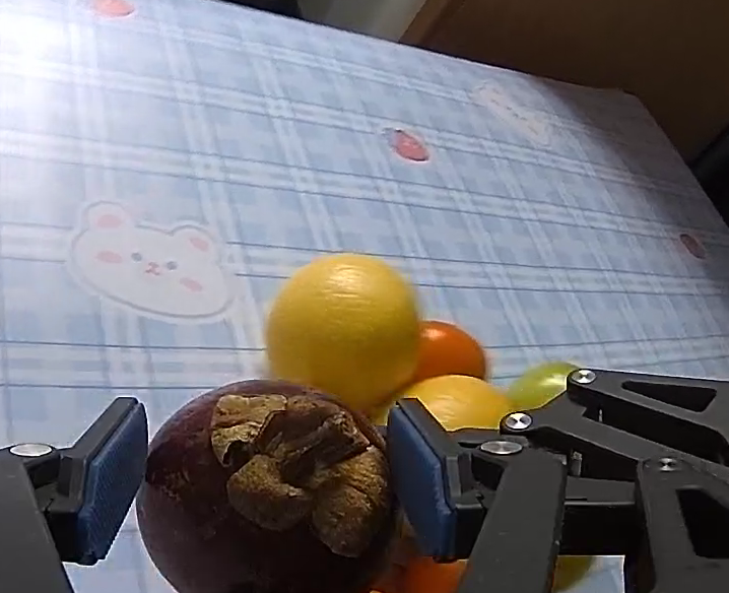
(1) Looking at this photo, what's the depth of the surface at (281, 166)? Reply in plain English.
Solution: About 13.6 inches from the camera.
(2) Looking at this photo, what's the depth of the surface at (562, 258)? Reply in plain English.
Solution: About 16.6 inches from the camera.
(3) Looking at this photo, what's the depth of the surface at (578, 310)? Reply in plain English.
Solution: About 15.7 inches from the camera.
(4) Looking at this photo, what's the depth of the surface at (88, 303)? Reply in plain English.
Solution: About 9.8 inches from the camera.
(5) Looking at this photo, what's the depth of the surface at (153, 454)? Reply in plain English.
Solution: About 5.0 inches from the camera.
